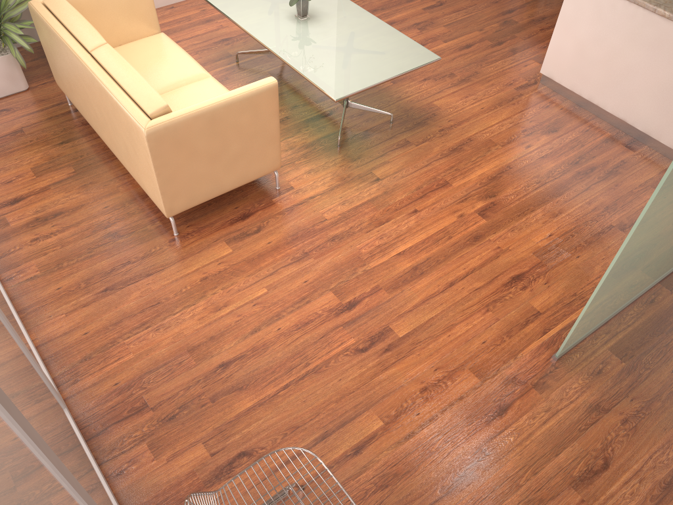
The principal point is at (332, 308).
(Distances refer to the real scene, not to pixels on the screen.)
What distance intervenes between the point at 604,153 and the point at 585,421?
2.36 meters

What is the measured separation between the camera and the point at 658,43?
13.2ft

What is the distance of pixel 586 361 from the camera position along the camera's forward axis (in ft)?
10.5

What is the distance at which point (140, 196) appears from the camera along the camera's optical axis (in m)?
3.93

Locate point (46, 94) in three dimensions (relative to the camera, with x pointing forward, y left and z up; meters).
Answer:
(4.63, 2.28, 1.71)

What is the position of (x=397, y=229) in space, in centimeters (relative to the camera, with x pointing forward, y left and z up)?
(381, -43, 52)

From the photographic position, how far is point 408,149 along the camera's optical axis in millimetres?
4335

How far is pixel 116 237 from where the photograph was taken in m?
3.69

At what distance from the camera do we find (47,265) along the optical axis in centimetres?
352

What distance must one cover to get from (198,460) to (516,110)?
3695mm

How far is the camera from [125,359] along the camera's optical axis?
3129 millimetres

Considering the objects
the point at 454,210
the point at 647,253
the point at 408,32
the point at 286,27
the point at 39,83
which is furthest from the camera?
the point at 408,32

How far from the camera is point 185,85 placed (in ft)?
13.3

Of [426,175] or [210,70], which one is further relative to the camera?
[210,70]

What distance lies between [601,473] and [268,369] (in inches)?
68.5

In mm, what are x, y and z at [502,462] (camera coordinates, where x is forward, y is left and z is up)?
(2832, -830, -750)

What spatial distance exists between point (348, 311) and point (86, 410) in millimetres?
1497

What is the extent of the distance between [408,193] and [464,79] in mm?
1594

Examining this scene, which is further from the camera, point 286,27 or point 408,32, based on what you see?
point 408,32

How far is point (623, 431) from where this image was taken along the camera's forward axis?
116 inches

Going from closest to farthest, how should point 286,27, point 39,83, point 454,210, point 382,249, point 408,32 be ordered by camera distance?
point 382,249 < point 454,210 < point 286,27 < point 39,83 < point 408,32

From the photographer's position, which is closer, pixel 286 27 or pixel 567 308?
pixel 567 308

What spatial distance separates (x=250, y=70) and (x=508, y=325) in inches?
124
